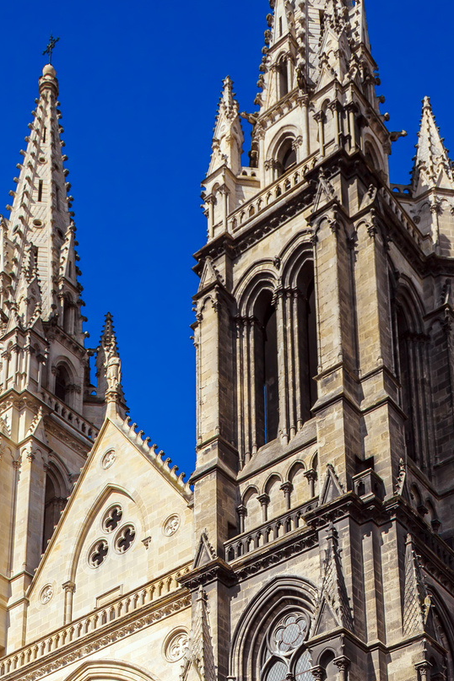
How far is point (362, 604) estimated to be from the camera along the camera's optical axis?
2384cm

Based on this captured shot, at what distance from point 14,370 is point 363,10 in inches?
598

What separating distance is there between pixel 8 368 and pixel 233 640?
17.3 m

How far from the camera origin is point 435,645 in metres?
23.6

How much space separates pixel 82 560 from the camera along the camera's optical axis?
109 feet

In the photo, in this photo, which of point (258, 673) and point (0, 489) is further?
point (0, 489)

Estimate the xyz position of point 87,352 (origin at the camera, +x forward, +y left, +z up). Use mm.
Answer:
(44027, 4820, -432)

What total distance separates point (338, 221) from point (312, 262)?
1.82 meters

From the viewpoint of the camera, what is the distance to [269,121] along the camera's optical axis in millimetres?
36419

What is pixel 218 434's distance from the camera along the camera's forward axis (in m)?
28.9

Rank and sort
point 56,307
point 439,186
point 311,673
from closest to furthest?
point 311,673
point 439,186
point 56,307

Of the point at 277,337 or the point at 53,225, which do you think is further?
the point at 53,225

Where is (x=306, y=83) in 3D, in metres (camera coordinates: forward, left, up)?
(35.61, -2.20, 6.97)

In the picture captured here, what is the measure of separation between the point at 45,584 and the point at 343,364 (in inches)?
463

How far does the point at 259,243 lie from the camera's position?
106 ft

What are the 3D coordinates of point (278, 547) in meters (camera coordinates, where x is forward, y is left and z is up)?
(25.71, -1.07, -4.24)

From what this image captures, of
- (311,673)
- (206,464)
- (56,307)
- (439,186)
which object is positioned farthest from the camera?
(56,307)

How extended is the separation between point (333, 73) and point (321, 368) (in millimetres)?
9545

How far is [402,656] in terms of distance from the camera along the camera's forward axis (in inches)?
907

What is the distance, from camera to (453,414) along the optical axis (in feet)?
103

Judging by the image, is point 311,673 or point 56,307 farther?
point 56,307

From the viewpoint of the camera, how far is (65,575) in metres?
33.3

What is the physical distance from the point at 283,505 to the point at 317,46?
1598cm
